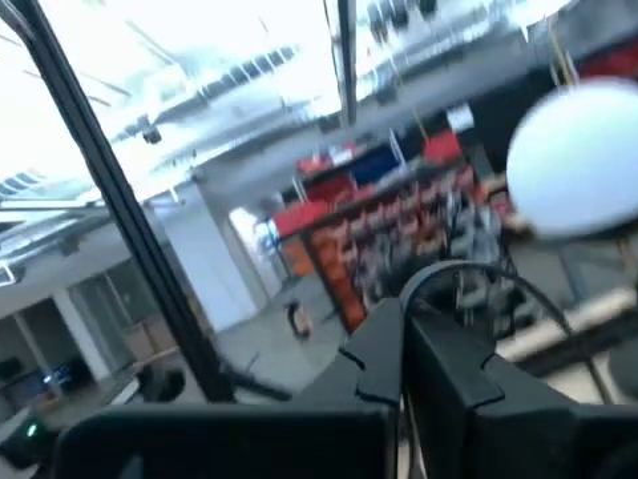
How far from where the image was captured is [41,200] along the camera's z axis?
472.6 cm

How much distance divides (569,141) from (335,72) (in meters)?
4.134

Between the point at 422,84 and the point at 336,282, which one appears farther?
the point at 422,84

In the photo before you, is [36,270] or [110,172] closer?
[110,172]

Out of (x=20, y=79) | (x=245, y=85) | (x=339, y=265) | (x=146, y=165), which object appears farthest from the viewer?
(x=146, y=165)

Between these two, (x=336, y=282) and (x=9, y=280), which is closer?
(x=336, y=282)

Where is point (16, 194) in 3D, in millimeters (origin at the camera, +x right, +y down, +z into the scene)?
(-3074, -455, 4668)

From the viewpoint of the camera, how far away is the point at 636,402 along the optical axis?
506mm

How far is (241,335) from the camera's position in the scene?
205.10 inches

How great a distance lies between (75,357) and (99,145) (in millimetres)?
5061

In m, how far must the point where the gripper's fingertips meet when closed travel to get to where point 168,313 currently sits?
0.643

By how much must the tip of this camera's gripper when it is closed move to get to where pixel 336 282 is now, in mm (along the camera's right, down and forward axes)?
(93, 239, 2475)

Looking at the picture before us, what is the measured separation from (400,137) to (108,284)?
11.685 feet

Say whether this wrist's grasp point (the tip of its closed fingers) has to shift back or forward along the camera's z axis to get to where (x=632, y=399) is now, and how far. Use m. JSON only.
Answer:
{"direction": "forward", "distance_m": 0.404}

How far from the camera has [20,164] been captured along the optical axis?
4.387 m

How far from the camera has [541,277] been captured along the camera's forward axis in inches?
119.46

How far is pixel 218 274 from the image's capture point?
16.588ft

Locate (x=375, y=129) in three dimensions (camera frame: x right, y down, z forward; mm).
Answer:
(617, -1181, 4611)

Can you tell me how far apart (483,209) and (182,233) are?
3795mm

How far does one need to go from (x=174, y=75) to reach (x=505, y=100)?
3.267 m

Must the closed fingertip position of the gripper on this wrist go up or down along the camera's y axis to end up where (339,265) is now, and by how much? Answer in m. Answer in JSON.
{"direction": "down", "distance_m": 0.134}

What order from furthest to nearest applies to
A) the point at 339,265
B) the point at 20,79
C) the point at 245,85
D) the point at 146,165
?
the point at 146,165, the point at 245,85, the point at 20,79, the point at 339,265

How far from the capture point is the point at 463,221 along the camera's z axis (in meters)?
2.206

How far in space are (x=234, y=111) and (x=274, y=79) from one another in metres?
0.581

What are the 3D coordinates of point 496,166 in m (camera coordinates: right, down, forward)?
(1.836, -0.749, 4.298)

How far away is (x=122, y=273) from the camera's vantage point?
16.112ft

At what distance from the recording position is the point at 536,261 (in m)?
3.269
